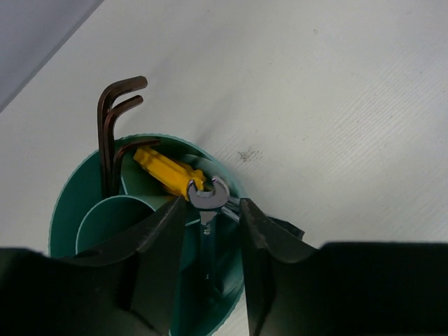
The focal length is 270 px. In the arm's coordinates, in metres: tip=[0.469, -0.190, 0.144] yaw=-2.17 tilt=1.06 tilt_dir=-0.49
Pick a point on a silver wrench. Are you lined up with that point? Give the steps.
Silver wrench: pixel (208, 197)
Spot straight below the gripper: (219, 205)
Error right in the image ≈ -0.006 m
Error up in the image ≈ 0.004 m
Image right, in the arm's axes = (cos(yaw), sin(yaw)) = (cos(-2.17), sin(-2.17)) = (-0.564, -0.826)
Image up, in the arm's axes = (-sin(yaw), cos(yaw)) = (0.826, -0.564)
Move = error right × image right + error up × image up = -0.006 × (-0.564, -0.826) + 0.004 × (0.826, -0.564) = (0.007, 0.003) m
Goal = tip + move = (0.469, -0.190) + (0.007, 0.003) = (0.476, -0.187) m
Distance to move = √(0.007² + 0.003²) = 0.008 m
Lined up (within 0.02 m)? 0.008 < 0.02, so yes
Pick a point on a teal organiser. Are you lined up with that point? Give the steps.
Teal organiser: pixel (66, 218)
Spot straight below the gripper: (219, 205)
Error right in the image ≈ -0.122 m
Error up in the image ≈ -0.009 m
Image right, in the arm's axes = (cos(yaw), sin(yaw)) = (cos(-2.17), sin(-2.17)) = (-0.564, -0.826)
Image up, in the arm's axes = (-sin(yaw), cos(yaw)) = (0.826, -0.564)
Move = error right × image right + error up × image up = -0.122 × (-0.564, -0.826) + (-0.009) × (0.826, -0.564) = (0.061, 0.106) m
Goal = tip + move = (0.469, -0.190) + (0.061, 0.106) = (0.530, -0.084) m
Distance to move = √(0.061² + 0.106²) = 0.122 m
Lined up (within 0.02 m)? 0.122 ≥ 0.02, so no
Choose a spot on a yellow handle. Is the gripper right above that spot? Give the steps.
Yellow handle: pixel (169, 174)
Spot straight below the gripper: (219, 205)
Error right in the image ≈ -0.031 m
Error up in the image ≈ 0.019 m
Image right, in the arm's axes = (cos(yaw), sin(yaw)) = (cos(-2.17), sin(-2.17)) = (-0.564, -0.826)
Image up, in the arm's axes = (-sin(yaw), cos(yaw)) = (0.826, -0.564)
Move = error right × image right + error up × image up = -0.031 × (-0.564, -0.826) + 0.019 × (0.826, -0.564) = (0.033, 0.015) m
Goal = tip + move = (0.469, -0.190) + (0.033, 0.015) = (0.502, -0.175) m
Distance to move = √(0.033² + 0.015²) = 0.036 m
Lined up (within 0.02 m)? 0.036 ≥ 0.02, so no
